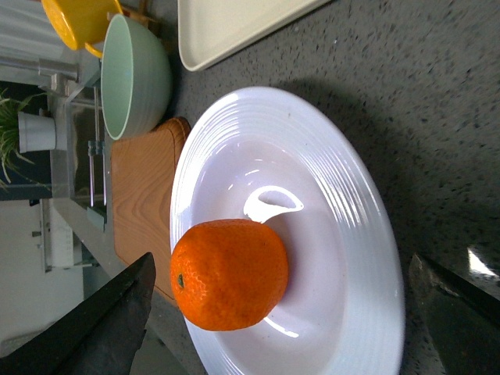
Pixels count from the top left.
Before grasping the orange, what lateral and vertical alignment move is needed? -> left: 20 millimetres; down: 50 millimetres
Determine the axial distance between the fingertips and the orange. -> approx. 53 millimetres
